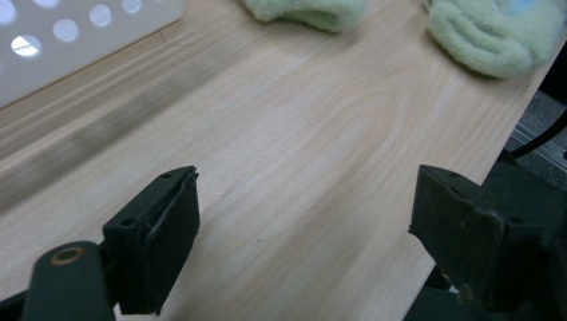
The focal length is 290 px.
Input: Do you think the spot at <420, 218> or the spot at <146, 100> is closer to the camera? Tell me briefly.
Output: The spot at <420, 218>, I think.
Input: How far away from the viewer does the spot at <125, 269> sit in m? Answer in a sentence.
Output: It's about 0.061 meters away.
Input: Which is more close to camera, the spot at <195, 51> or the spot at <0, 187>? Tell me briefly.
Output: The spot at <0, 187>, it seems.
